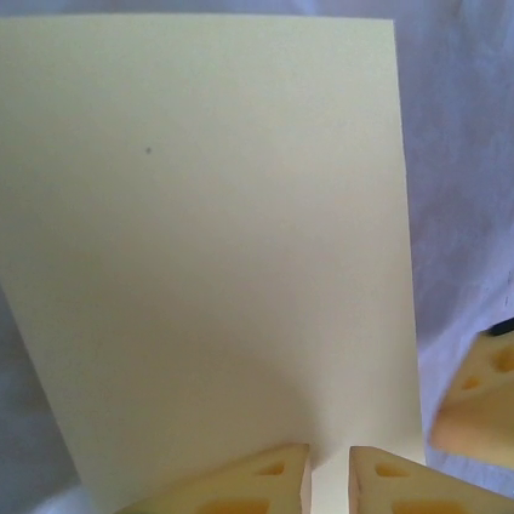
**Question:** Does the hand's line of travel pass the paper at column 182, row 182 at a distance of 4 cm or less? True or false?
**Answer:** false

